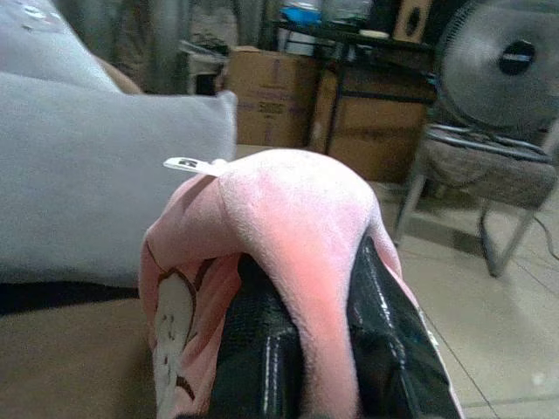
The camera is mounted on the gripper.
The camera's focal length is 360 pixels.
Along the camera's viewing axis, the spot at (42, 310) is 0.40 m out.
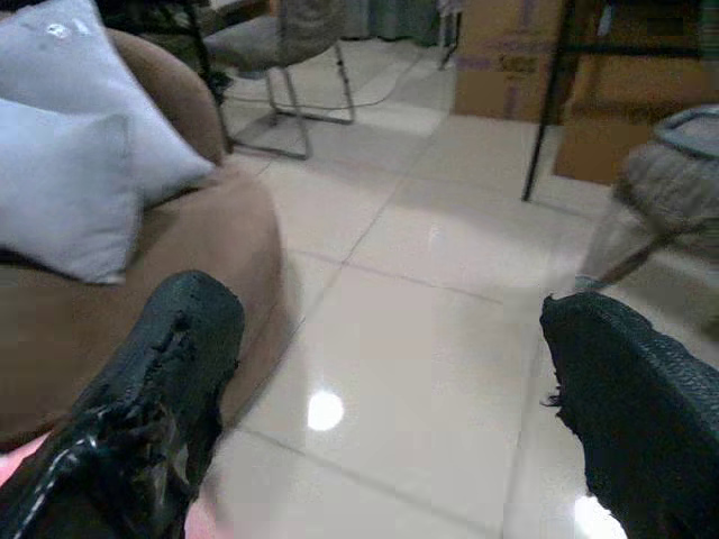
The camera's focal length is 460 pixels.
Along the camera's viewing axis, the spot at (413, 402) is 0.97 m out.
